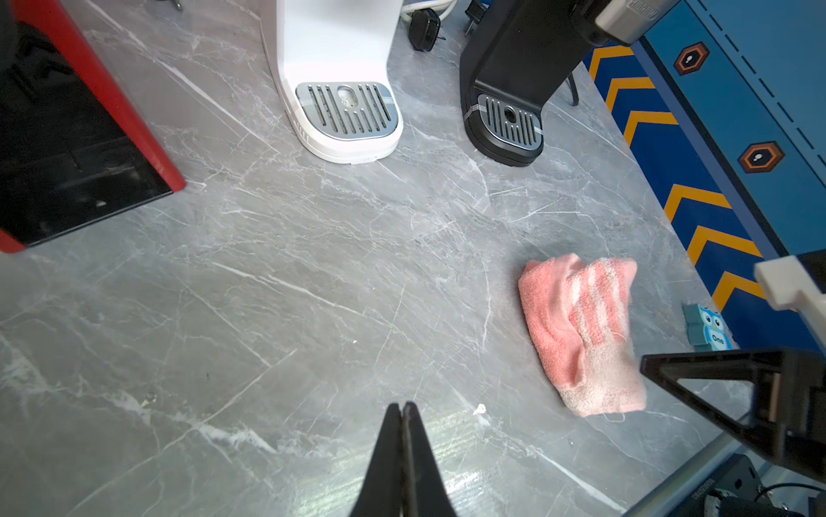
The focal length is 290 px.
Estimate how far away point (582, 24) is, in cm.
26.9
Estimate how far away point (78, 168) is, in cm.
21.2
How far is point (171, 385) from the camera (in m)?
0.19
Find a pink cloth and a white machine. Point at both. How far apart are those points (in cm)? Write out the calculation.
Pink cloth: pixel (574, 297), depth: about 28.1 cm
White machine: pixel (328, 40), depth: about 27.3 cm
Offset across the image: about 33.0 cm
Depth offset = 28.1 - 27.3 = 0.8 cm
Distance = sqrt(offset across the image^2 + depth offset^2) = sqrt(33.0^2 + 0.8^2) = 33.0 cm
